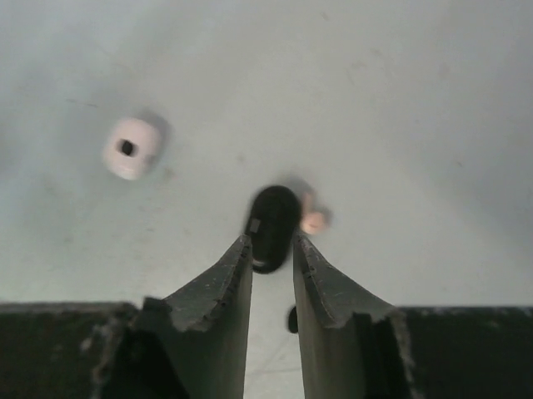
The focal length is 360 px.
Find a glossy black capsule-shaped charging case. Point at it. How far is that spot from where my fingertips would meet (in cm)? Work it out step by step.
Where the fingertips would meet: at (271, 243), depth ≈ 14.9 cm
Glossy black capsule-shaped charging case: at (276, 208), depth ≈ 26.1 cm
Ahead = object depth − fingertip depth = 26.1 − 14.9 = 11.2 cm
Right of the fingertips ≈ 0.3 cm
Down from the fingertips ≈ -1.2 cm
Total distance = √(ahead² + right² + down²) = √(11.2² + 0.3² + (-1.2)²) = 11.3 cm
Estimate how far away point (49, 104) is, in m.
0.383
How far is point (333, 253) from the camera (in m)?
0.265
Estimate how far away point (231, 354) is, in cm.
9.6
